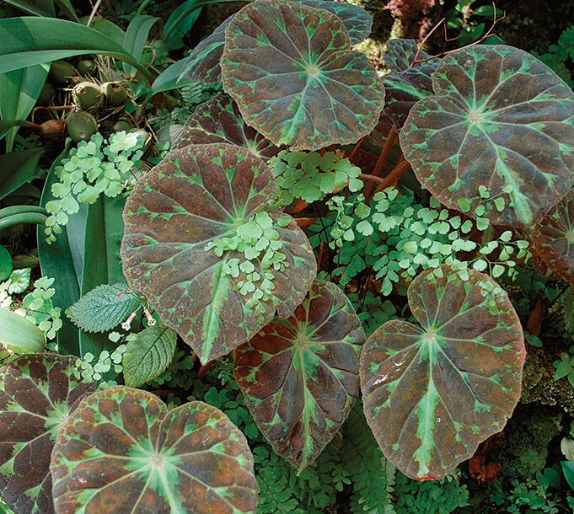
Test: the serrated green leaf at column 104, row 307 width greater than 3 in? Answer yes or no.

no

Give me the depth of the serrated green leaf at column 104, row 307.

Somewhere near 0.566 m.

